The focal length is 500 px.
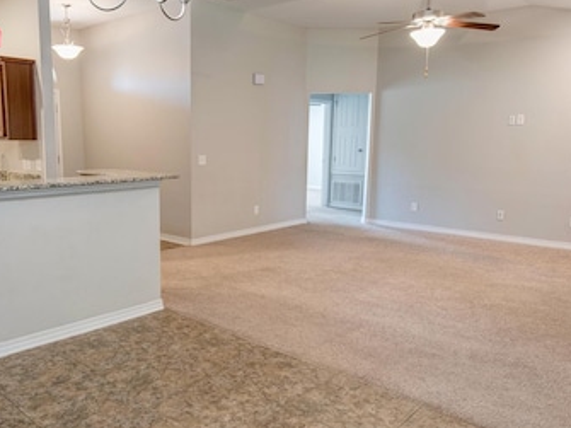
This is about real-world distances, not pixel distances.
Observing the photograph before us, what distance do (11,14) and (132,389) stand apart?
3.80 m

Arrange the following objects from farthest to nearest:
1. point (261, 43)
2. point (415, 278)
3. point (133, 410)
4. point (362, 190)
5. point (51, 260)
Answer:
point (362, 190) → point (261, 43) → point (415, 278) → point (51, 260) → point (133, 410)

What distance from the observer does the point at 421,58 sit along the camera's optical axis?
7376 mm

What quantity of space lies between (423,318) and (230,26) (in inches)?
165

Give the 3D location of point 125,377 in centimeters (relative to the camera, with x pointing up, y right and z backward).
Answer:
(-93, -92, -274)

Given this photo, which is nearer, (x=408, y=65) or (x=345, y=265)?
(x=345, y=265)

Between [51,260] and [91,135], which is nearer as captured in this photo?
[51,260]

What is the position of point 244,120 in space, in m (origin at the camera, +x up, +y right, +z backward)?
(1.23, -0.57, -6.59)

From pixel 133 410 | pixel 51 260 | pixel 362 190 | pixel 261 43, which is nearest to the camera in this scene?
pixel 133 410

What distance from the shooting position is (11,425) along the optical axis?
220 cm

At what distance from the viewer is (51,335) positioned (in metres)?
3.14

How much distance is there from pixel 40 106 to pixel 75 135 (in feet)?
9.89

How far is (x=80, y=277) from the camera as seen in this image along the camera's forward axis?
3.29 metres

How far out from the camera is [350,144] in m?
9.37

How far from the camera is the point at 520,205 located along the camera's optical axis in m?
6.90

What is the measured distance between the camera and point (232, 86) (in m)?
6.34

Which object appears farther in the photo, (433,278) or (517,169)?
(517,169)

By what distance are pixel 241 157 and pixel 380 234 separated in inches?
87.8

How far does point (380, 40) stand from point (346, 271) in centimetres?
405

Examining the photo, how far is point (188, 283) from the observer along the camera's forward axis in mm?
4572

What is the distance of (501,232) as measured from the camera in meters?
7.08

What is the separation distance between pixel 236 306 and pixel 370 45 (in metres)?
5.11

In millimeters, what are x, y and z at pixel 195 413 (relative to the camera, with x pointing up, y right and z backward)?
(-991, -457, -2436)
